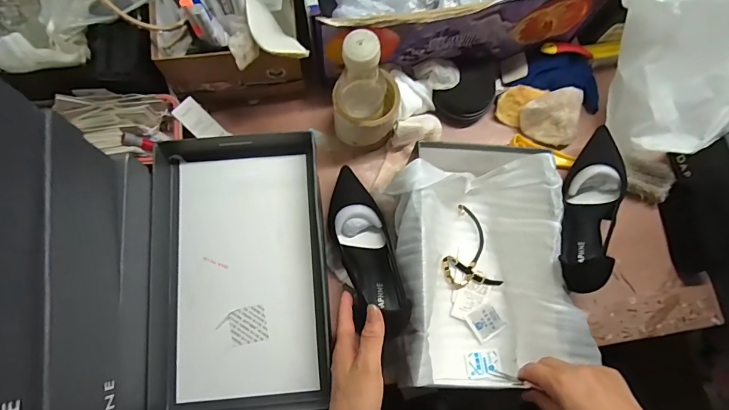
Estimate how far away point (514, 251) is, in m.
0.467
